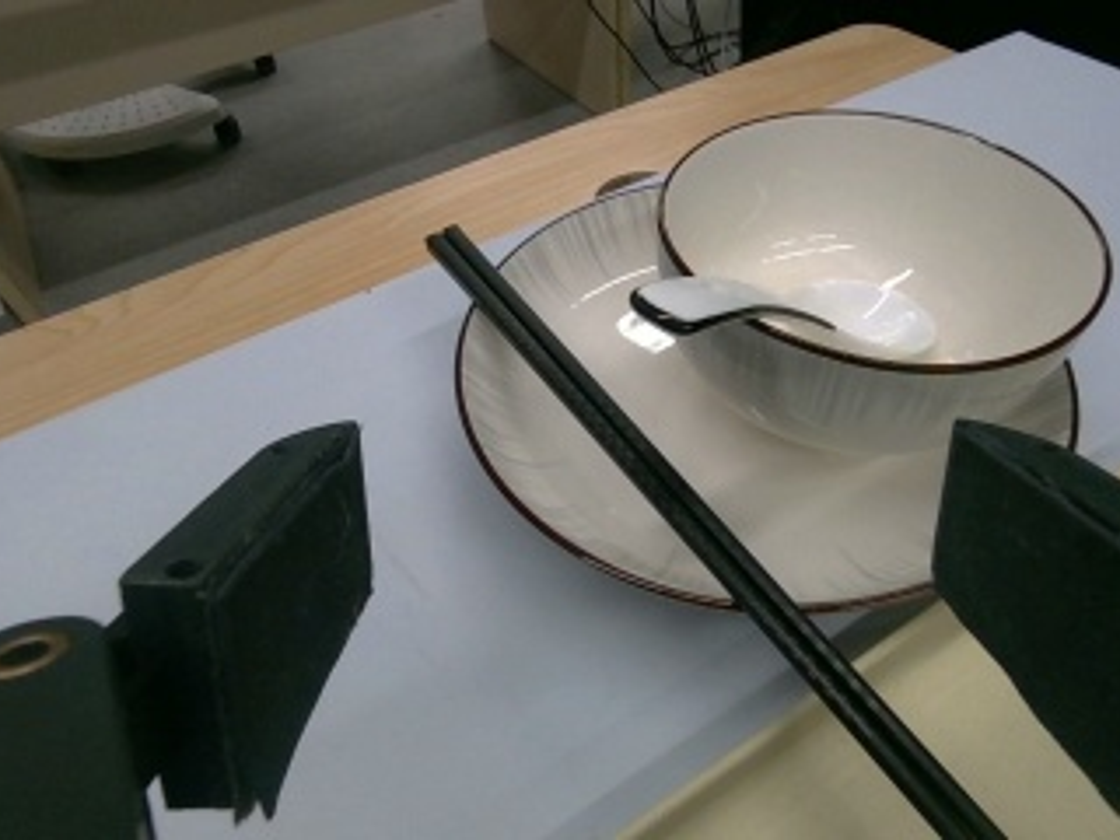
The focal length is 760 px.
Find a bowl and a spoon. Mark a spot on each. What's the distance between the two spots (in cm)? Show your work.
Bowl: at (824, 204), depth ~ 24.4 cm
Spoon: at (715, 306), depth ~ 15.6 cm
Offset across the image ~ 6.9 cm
Depth offset = 24.4 - 15.6 = 8.8 cm
Straight-line distance = sqrt(offset across the image**2 + depth offset**2) = sqrt(6.9**2 + 8.8**2) = 11.2 cm
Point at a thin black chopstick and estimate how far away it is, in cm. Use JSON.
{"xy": [904, 754], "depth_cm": 14.5}
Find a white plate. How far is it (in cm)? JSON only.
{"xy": [827, 516], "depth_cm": 21.5}
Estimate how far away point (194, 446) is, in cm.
25.8
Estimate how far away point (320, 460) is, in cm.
8.5
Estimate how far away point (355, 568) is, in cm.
9.2
